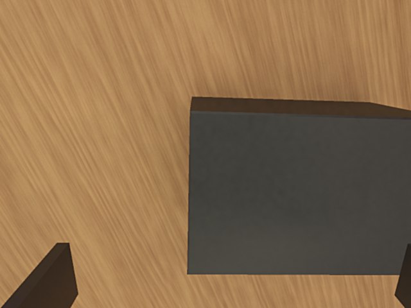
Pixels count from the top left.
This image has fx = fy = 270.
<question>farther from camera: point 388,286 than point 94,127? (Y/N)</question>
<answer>Y.</answer>
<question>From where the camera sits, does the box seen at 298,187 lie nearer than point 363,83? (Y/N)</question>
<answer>Y.</answer>
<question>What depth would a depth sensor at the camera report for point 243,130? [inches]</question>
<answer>4.0</answer>
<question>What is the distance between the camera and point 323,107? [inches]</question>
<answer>4.7</answer>
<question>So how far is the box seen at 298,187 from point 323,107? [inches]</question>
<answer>1.5</answer>
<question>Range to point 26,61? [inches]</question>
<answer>5.5</answer>
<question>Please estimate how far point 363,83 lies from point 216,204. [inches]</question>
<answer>4.3</answer>
